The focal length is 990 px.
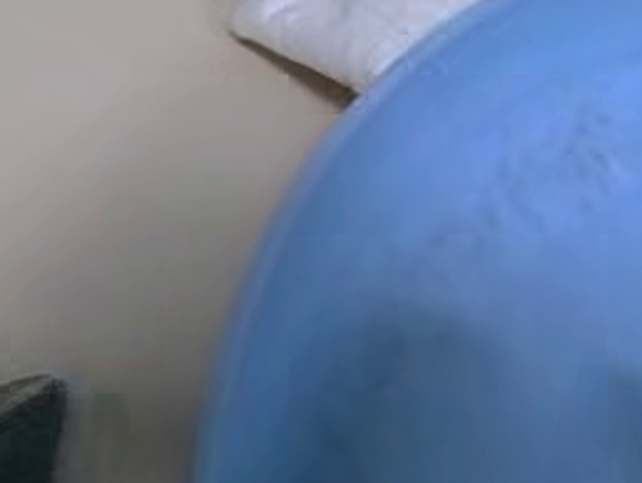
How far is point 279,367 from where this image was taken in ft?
0.34

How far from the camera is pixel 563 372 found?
117mm

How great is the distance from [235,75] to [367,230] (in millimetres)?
52

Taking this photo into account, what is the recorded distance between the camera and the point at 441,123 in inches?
4.70

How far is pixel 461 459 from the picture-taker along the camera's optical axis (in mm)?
109

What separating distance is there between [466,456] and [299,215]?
0.110 ft

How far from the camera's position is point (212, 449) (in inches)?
3.46

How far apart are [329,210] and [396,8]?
0.174ft

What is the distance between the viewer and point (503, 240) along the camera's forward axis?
124 mm

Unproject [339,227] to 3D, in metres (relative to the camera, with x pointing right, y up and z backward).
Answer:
(0.002, 0.001, -0.110)

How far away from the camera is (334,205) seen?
10.8 centimetres

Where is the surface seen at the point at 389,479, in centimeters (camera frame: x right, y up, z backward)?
(0.8, -2.6, -10.6)

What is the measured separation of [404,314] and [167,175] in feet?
0.14

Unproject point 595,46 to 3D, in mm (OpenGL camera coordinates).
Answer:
(37, 26, -138)

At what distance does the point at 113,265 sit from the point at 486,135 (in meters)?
0.05

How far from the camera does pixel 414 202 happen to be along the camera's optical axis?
0.12m

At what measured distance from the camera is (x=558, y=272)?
0.12 meters
